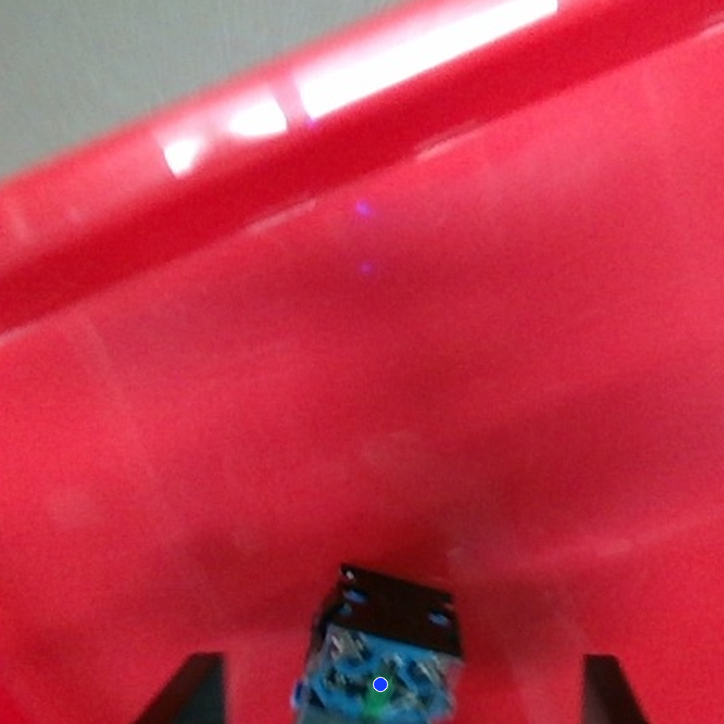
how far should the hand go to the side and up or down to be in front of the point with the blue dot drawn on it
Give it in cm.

Left by 0.6 cm, down by 0.2 cm.

